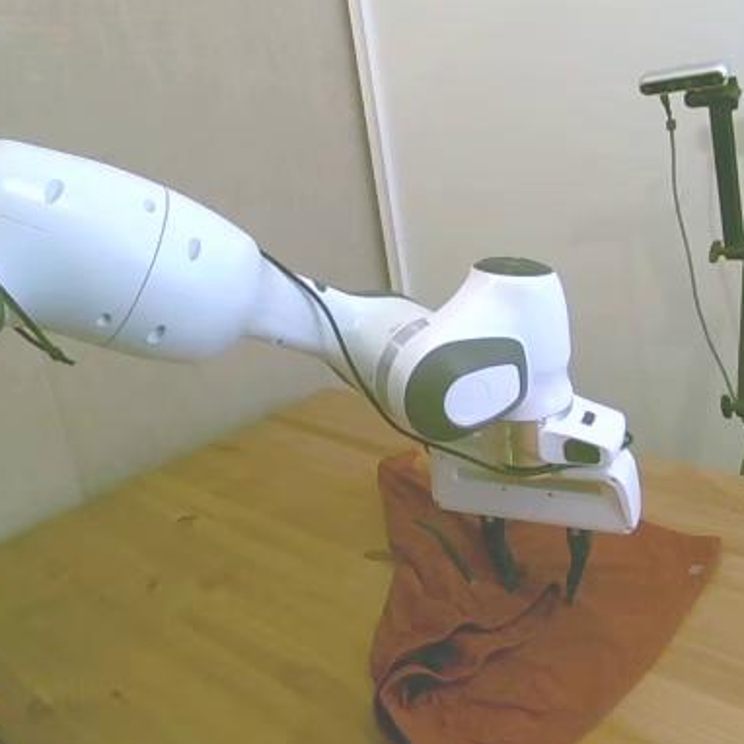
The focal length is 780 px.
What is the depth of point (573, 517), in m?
0.709
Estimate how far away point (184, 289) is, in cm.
46.6
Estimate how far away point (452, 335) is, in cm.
60.6
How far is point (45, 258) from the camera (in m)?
0.428
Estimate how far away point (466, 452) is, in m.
0.730
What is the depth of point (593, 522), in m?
0.703
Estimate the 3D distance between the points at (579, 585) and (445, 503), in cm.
14.9
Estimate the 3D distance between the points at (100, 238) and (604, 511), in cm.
47.8
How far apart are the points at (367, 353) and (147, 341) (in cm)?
21.3
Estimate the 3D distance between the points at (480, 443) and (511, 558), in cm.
13.9
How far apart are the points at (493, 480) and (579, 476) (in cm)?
8.4
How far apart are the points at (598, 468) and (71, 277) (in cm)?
44.5
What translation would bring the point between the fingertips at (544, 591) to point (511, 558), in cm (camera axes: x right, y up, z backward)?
-3.3, 3.2, -0.5
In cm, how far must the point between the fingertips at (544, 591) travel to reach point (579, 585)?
4.7
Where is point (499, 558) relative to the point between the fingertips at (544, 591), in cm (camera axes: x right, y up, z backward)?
-4.5, 3.5, 0.7
